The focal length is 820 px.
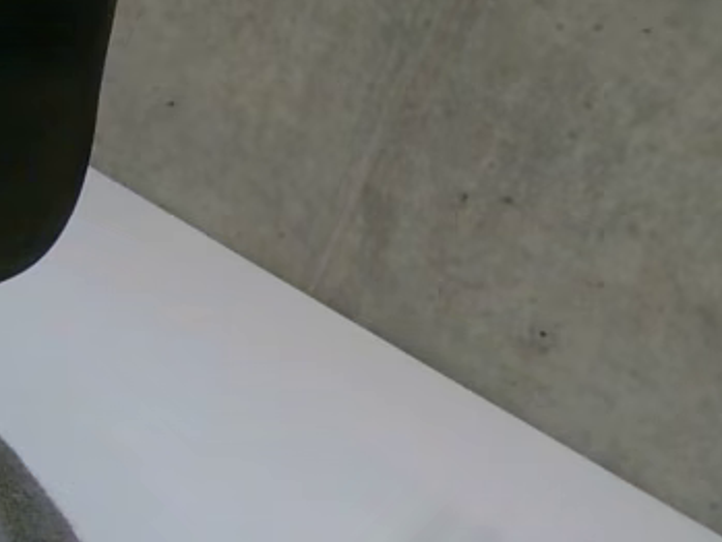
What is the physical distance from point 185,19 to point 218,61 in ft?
0.178

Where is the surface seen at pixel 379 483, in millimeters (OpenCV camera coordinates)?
(14, 139, 564)

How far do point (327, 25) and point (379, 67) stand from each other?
6.3 centimetres

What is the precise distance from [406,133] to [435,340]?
0.186m

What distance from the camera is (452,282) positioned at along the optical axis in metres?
0.722

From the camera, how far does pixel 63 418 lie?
1.717ft

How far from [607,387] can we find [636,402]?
26mm

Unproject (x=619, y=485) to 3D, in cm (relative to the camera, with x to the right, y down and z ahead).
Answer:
(21.4, 17.7, 67.6)

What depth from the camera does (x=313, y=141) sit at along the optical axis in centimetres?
75.4

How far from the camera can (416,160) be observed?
714mm

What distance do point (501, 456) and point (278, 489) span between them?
200mm

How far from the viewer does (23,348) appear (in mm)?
568

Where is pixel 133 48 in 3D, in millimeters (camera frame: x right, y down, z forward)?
(-224, -221, 820)

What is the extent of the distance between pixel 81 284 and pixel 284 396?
0.598 ft

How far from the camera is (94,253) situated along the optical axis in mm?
710

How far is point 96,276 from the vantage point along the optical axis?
67.8cm

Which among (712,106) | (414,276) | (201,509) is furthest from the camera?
(414,276)

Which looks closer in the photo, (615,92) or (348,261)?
(615,92)

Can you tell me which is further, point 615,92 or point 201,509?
point 615,92

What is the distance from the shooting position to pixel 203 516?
1.608ft

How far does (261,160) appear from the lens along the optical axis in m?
0.781

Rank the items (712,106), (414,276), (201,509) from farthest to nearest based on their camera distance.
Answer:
(414,276) > (712,106) > (201,509)

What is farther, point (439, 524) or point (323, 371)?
point (323, 371)
